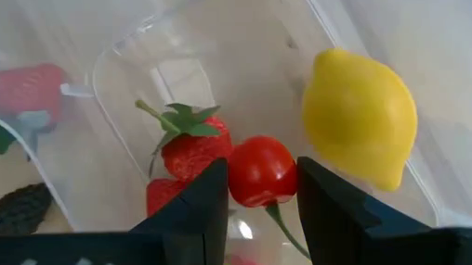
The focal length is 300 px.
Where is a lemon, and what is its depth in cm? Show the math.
Location: (360, 119)
Edge pixels: (303, 100), (415, 137)
Size in the image = √((415 − 303)² + (137 − 100)²) = 118 px
Real size ≈ 4.5 cm
Distance = focal length × real size / size in the image = 300 × 4.5 / 118 = 11.4 cm
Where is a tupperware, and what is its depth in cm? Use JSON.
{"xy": [454, 72], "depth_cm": 14.9}
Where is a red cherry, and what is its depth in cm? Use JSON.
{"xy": [261, 170], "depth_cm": 10.0}
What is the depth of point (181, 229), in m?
0.059
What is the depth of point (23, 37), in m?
0.157
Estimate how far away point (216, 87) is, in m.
0.153
